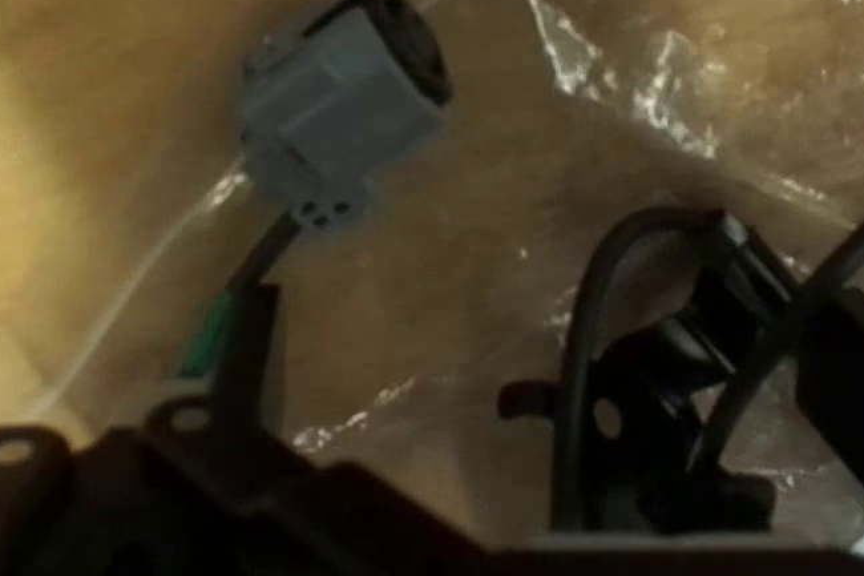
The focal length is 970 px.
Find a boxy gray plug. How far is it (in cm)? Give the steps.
Position in the image: (347, 80)
Endpoints: (258, 187), (419, 15)
Size in pixels = √((419 - 258)² + (187 - 15)²) = 236 px
Physical size ≈ 3.4 cm
Depth = focal length · physical size / size in pixels = 970 · 3.4 / 236 = 14.0 cm
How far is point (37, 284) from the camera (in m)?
0.156
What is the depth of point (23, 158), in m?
0.147
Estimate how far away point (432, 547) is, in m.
0.086
